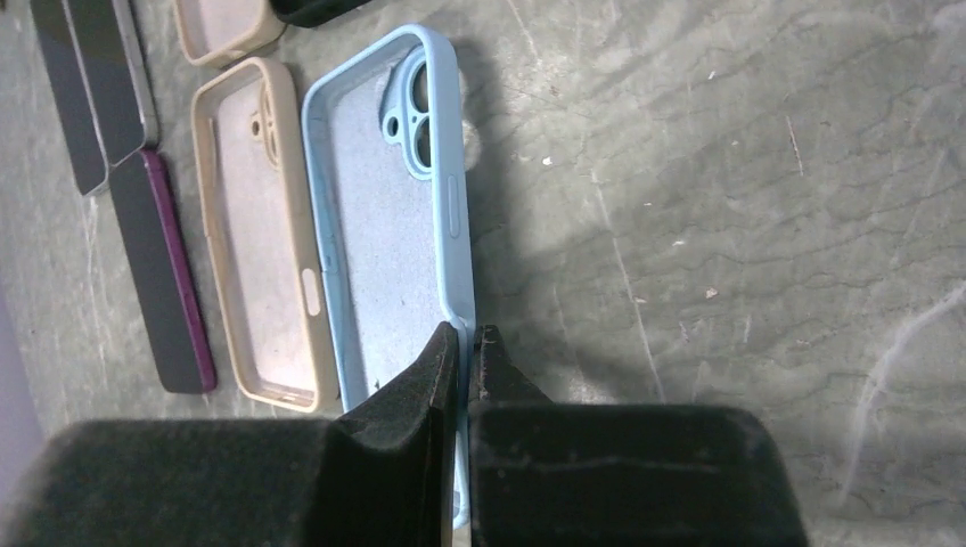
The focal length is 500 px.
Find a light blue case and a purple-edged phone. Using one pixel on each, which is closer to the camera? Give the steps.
Light blue case: pixel (387, 198), depth ≈ 17.2 cm
Purple-edged phone: pixel (139, 177), depth ≈ 28.4 cm
Depths: 17.2 < 28.4
Answer: light blue case
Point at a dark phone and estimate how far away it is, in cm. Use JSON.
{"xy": [82, 158], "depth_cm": 34.5}
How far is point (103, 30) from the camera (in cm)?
28.7
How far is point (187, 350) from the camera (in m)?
0.290
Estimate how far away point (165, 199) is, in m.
0.280
